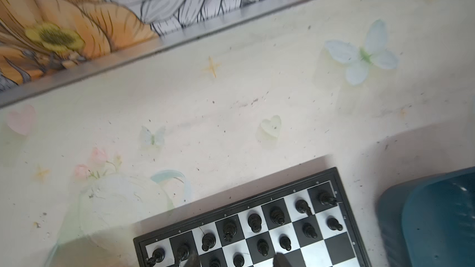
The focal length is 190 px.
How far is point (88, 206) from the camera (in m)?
0.31
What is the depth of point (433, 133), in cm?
29.8
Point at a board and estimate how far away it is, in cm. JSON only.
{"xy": [328, 260], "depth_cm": 26.8}
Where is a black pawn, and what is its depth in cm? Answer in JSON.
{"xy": [308, 230], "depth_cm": 26.5}
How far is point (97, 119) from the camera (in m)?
0.32
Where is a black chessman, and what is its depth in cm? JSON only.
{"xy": [157, 257], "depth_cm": 26.9}
